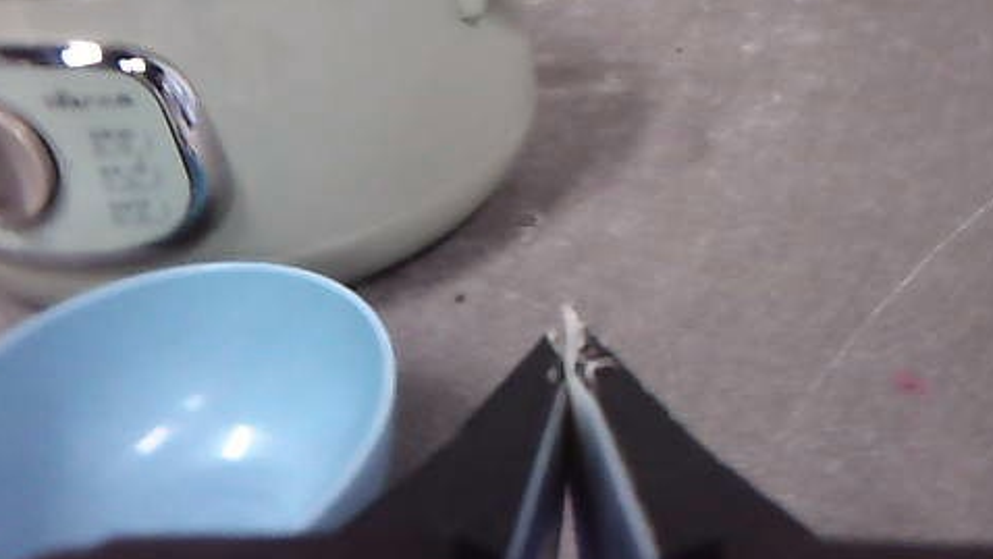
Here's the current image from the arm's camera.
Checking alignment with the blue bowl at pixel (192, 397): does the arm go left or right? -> left
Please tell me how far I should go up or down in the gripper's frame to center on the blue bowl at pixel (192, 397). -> 9.3 cm down
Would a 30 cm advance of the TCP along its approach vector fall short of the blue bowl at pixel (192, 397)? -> no
